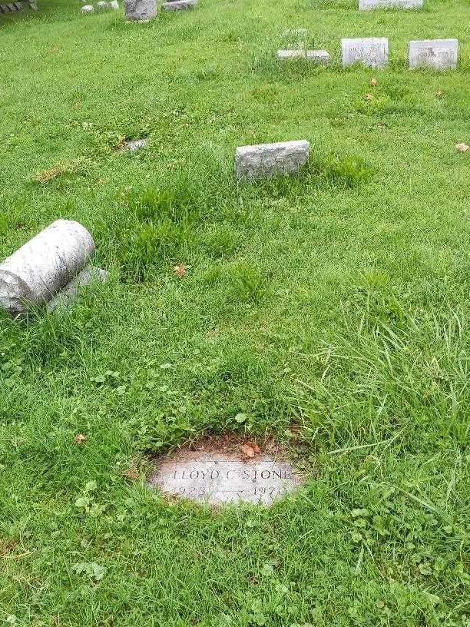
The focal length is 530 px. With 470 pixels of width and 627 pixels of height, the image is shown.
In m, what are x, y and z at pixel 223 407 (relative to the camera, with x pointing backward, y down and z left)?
(-3.11, 0.56, 0.06)

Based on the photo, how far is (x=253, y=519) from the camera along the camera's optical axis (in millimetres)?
2515

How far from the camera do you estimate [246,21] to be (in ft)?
41.3

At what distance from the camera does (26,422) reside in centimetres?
315

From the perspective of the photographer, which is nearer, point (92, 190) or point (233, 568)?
point (233, 568)

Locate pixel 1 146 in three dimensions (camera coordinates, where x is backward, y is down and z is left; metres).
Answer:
(-7.23, -2.23, 3.13)

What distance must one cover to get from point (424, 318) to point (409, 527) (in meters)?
1.51

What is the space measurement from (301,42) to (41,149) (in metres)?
5.25

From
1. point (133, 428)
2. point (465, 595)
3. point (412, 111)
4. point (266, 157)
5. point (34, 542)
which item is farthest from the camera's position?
point (412, 111)

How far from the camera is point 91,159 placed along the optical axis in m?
6.55

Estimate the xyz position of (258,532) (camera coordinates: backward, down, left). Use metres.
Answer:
(-2.47, 1.04, -0.11)

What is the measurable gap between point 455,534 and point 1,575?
2072 mm

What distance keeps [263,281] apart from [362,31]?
9.35m

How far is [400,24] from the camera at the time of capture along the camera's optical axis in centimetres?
1160

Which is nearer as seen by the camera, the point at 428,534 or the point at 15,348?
the point at 428,534

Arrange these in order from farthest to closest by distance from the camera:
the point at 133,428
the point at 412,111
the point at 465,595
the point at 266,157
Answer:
the point at 412,111 → the point at 266,157 → the point at 133,428 → the point at 465,595

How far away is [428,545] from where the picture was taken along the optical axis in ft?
7.61

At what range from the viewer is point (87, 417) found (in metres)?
3.10

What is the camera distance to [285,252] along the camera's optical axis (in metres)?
4.40

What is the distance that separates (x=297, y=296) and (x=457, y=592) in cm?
219

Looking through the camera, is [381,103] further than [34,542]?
Yes

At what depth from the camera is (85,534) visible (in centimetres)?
255

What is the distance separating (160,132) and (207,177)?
7.01 ft
